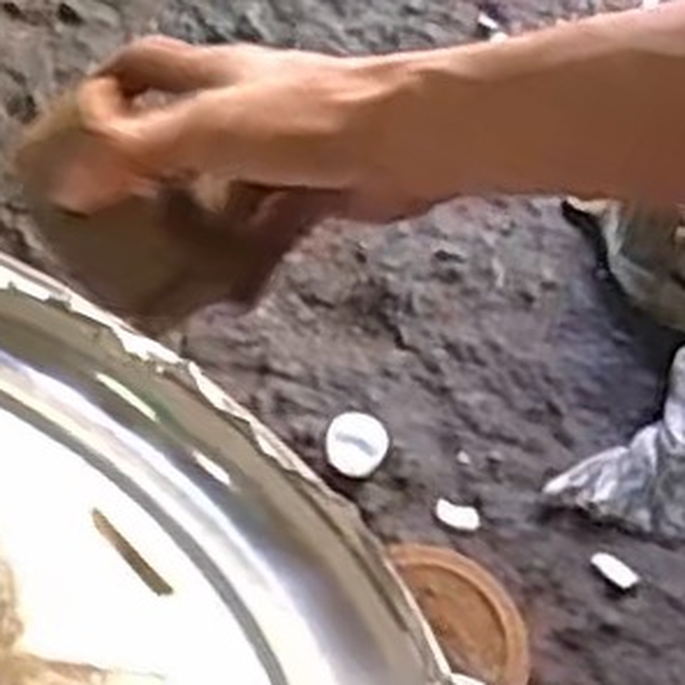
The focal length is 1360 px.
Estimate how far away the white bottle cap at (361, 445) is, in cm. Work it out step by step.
Edge pixels: (356, 411), (356, 479)
Physical size ≈ 3.7 cm
Size in the image = 479 - 411 = 68 px
Depth = focal length × physical size / size in the image = 1360 × 3.7 / 68 = 74.0 cm
